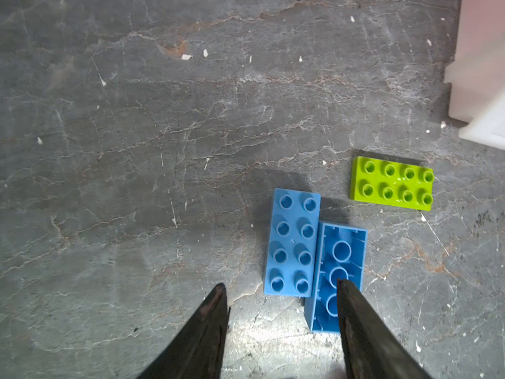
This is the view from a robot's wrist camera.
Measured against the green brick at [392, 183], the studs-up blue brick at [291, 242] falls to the left in the image.
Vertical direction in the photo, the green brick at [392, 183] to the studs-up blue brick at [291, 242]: down.
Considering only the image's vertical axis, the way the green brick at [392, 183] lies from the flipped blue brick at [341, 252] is up.
